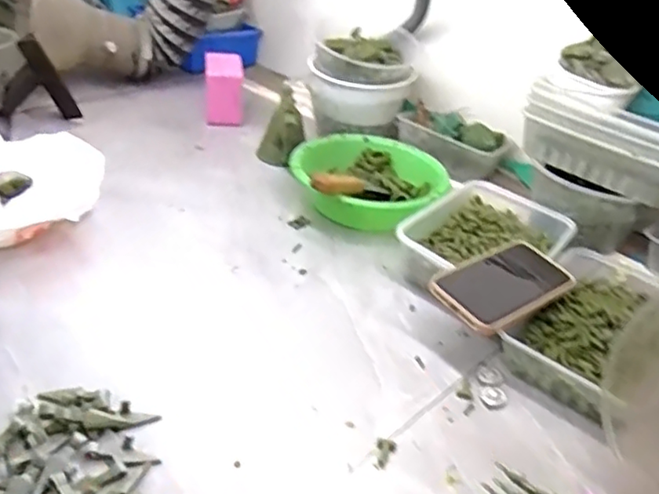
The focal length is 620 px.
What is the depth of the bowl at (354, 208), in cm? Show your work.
Edges: (287, 162), (450, 190)
Physical span ≈ 21.6 cm
Span in pixels = √((450 - 287)² + (190 - 162)²) = 165 px
Distance = focal length · physical span / span in pixels = 620 · 21.6 / 165 = 81.2 cm
